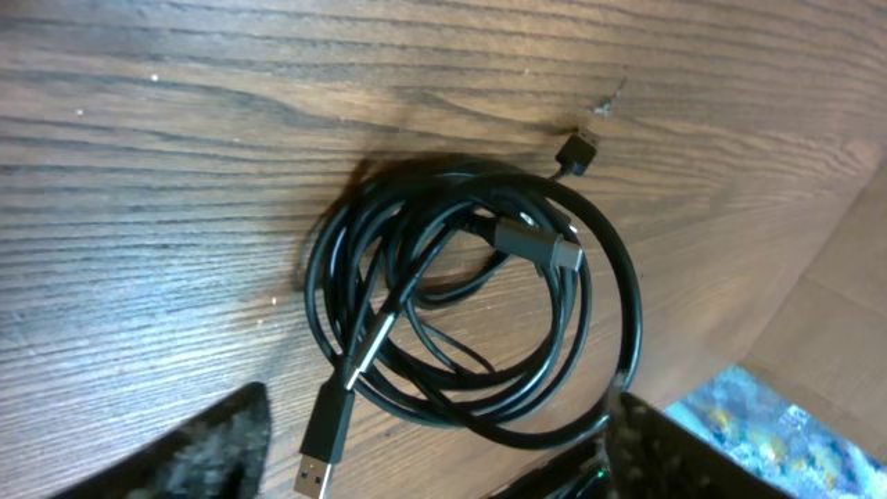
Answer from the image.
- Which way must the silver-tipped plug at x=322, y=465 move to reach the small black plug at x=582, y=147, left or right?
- Right.
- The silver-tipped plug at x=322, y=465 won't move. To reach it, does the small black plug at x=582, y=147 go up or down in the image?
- Down.
